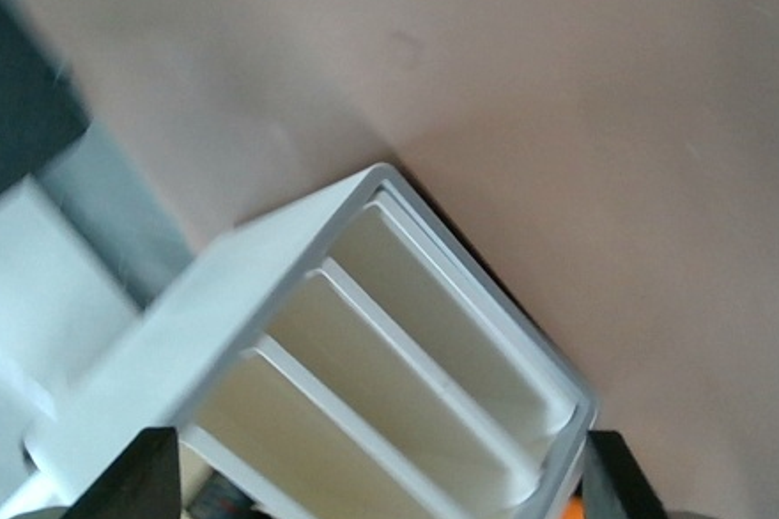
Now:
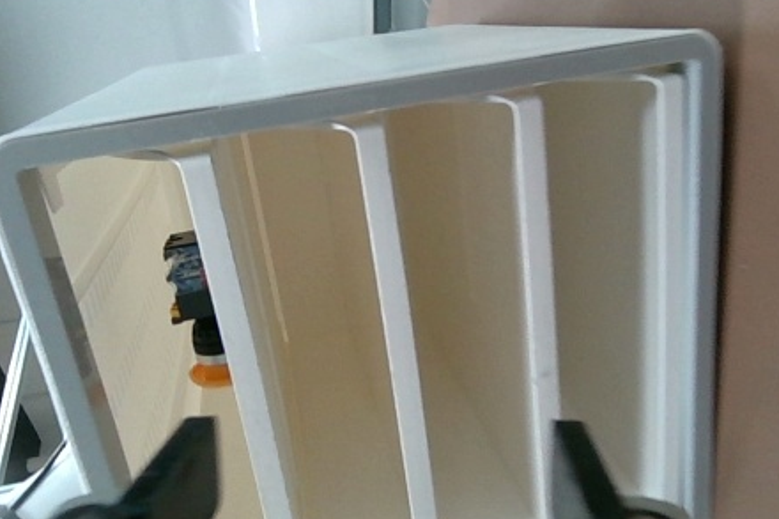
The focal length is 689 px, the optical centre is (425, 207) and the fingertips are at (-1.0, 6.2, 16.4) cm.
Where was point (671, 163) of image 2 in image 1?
[416, 234]
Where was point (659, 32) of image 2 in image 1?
[358, 177]
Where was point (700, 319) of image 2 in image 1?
[492, 292]
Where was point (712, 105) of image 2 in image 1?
[410, 193]
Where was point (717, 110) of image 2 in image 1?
[415, 194]
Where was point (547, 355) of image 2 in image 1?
[438, 373]
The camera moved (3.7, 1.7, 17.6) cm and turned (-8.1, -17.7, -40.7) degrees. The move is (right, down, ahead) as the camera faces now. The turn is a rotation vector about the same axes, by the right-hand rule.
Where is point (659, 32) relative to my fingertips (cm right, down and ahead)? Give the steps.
Same point in image 1: (358, 177)
Lens distortion: small
Without the rotation = (358, 177) rotated by (8.1, 17.7, 40.7) degrees = (629, 121)
Disparity in y = 121 - 32 = 89 px
Pixels from centre = 121 - 207 = -86 px
Depth = (focal length × move down - pixels from centre × move ahead) / disparity = (689 × 1.7 - (-86) × 17.6) / 89 = (1171.3 - (-1513.6)) / 89 = 2684.9 / 89 = 30.2 cm
Right of the camera = (x - centre x) × depth / focal length = (659 - 425) × 30.2 / 689 = 10.3 cm
Down from the camera = (y - centre y) × depth / focal length = (32 - 207) × 30.2 / 689 = -7.7 cm
Offset = (right, down, depth) - fingertips = (10.3, -7.7, 30.2) - (-1.0, 6.2, 16.4) = (11.3, -13.9, 13.8) cm
Is that point where the fingertips would close? no
